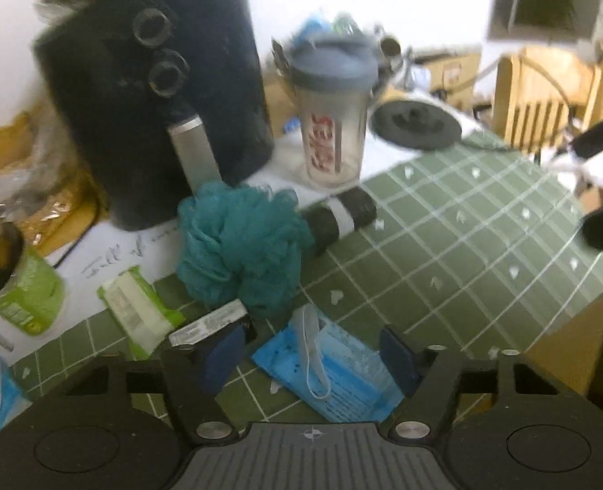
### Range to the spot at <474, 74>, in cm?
94.2 cm.

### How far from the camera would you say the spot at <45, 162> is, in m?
Roughly 0.432 m.

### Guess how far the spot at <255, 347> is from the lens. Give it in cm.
Around 30.9 cm.

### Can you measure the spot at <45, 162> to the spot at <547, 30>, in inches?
It comes to 63.9 in.

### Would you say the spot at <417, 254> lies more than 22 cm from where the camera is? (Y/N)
Y

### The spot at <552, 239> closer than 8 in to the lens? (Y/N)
N

